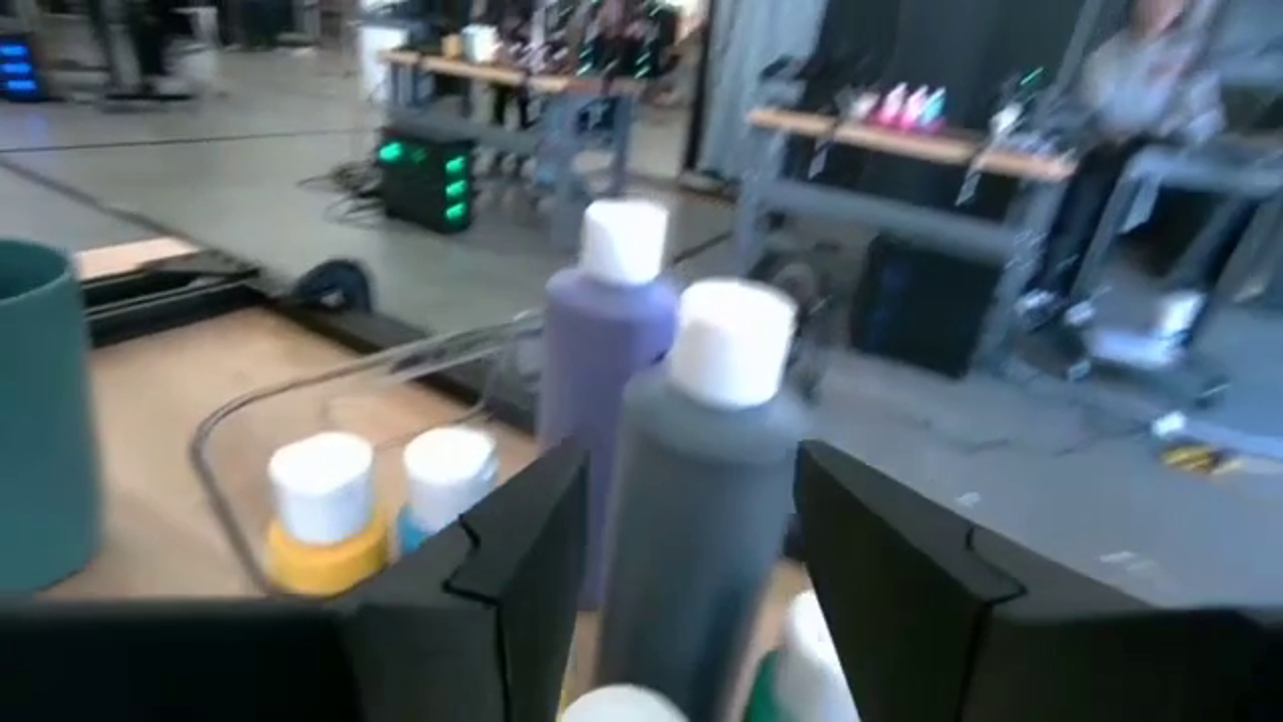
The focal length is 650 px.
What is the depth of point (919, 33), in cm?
291.5
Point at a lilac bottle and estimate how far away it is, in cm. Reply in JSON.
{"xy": [612, 299], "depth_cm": 21.9}
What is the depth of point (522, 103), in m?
3.633
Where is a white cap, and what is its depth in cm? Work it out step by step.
Position in the image: (736, 313)
Edges: (718, 406), (744, 281)
Apparent size = √((744 − 718)² + (406 − 281)²) = 128 px
Physical size ≈ 3.3 cm
Depth = focal length × physical size / apparent size = 650 × 3.3 / 128 = 16.8 cm
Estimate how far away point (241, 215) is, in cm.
327.5
